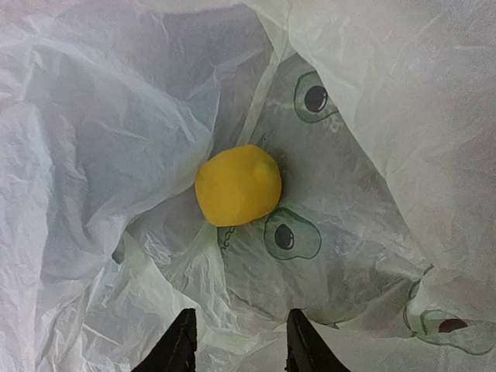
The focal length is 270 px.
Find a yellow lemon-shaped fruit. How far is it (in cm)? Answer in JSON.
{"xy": [238, 185], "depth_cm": 19.9}
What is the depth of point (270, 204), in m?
0.211
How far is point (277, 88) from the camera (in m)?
0.233
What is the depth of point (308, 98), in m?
0.210
